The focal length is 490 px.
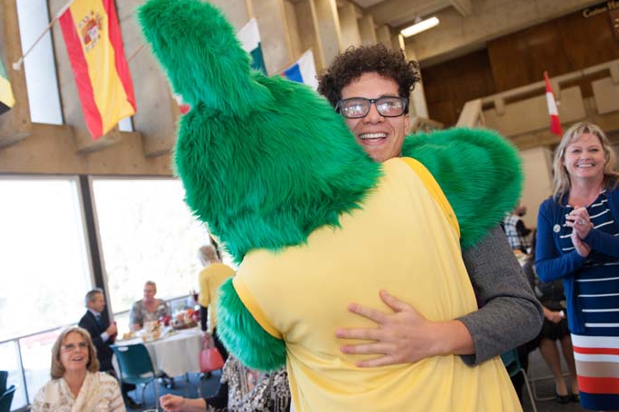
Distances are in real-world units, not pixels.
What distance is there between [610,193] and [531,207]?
9597mm

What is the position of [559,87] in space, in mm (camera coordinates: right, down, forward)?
(5795, -2759, 11228)

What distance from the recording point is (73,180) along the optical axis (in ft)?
23.4

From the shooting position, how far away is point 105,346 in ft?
17.8

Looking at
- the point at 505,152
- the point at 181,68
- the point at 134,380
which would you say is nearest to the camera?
the point at 181,68

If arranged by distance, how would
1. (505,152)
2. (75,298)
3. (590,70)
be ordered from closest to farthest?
(505,152) → (75,298) → (590,70)

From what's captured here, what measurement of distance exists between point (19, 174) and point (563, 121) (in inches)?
428

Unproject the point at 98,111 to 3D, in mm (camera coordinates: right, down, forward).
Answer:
(-2228, -995, 5204)

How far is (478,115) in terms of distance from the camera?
454 inches

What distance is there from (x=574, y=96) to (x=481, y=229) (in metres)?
11.8

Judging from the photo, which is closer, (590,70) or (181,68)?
(181,68)

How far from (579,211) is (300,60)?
477cm

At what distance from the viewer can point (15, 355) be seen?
6.11 m

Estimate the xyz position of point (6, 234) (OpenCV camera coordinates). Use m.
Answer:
(-3.94, 0.37, 6.46)

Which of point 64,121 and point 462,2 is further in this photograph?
point 462,2

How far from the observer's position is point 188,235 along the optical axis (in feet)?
29.7

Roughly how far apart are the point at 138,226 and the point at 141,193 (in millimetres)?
550

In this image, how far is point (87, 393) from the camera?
3098 millimetres

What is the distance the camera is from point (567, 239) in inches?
86.6

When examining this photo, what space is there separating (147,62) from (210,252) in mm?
3723

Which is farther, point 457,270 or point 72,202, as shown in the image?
point 72,202

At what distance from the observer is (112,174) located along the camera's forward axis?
7598mm

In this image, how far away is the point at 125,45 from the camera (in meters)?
7.79
